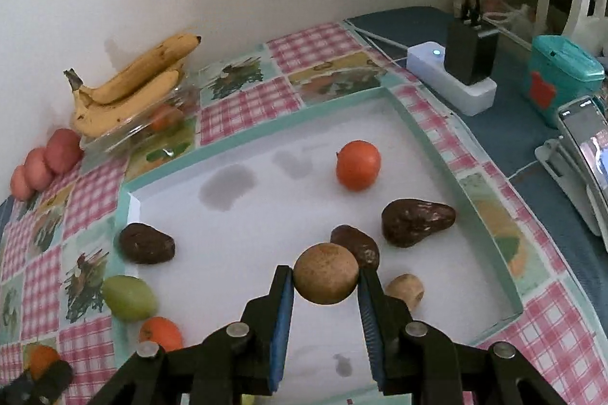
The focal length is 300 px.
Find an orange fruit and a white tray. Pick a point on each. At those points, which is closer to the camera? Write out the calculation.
Orange fruit: pixel (360, 157), depth ≈ 21.7 cm
White tray: pixel (242, 209), depth ≈ 25.2 cm
Compare the depths: 21.7 < 25.2
Answer: orange fruit
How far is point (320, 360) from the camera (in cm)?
17.8
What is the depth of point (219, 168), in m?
0.28
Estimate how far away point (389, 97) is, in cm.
26.6
